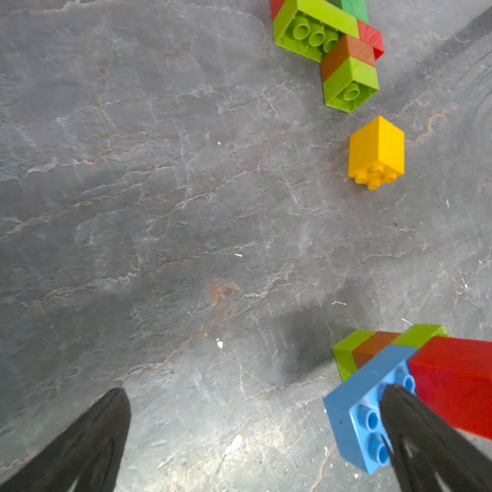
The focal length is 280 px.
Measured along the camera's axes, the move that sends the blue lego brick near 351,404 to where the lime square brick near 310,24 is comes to 0.3 centimetres left, 23.7 centimetres up and 8.1 centimetres forward.
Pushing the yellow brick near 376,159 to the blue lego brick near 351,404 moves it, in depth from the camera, closer
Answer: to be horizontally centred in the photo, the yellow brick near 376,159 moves left.
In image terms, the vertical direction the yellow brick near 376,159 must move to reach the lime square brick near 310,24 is up.
